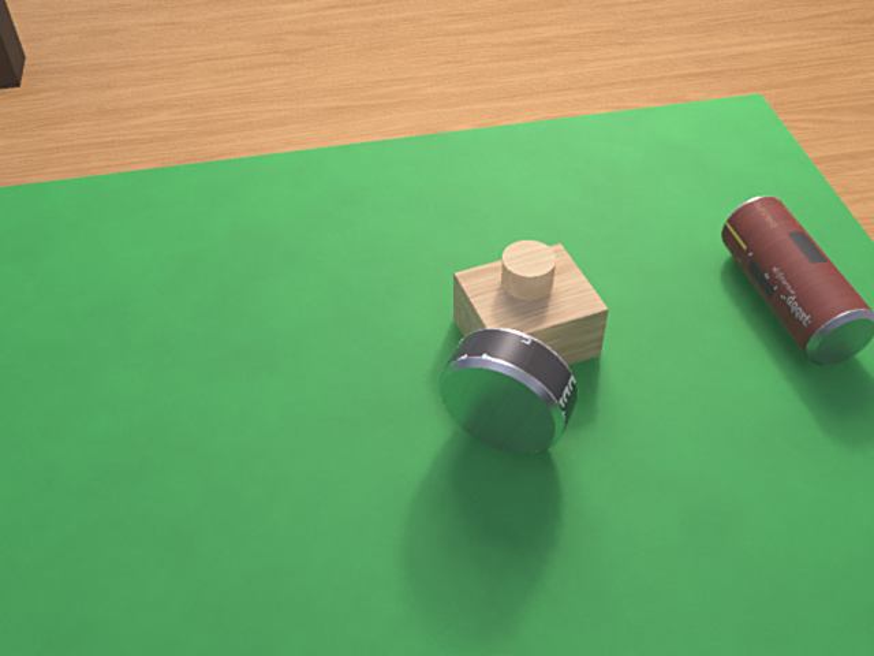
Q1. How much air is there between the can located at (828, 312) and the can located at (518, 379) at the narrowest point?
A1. 17.5 cm.

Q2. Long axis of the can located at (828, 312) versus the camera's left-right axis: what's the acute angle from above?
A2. 74°.

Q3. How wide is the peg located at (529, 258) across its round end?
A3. 3.7 cm.

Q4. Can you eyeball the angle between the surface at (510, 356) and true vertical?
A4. 87°.

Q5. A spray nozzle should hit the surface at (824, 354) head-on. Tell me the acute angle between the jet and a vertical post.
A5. 89°.

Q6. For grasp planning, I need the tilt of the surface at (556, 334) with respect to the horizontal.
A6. 90°.

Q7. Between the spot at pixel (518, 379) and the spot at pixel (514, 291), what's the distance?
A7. 10.6 cm.

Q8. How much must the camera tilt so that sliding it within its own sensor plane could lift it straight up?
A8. 47°.

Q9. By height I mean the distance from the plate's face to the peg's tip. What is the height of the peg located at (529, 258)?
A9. 2.2 cm.

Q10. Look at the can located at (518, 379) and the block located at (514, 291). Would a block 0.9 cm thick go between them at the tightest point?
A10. Yes.

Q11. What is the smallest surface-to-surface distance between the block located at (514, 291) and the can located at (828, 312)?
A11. 12.7 cm.

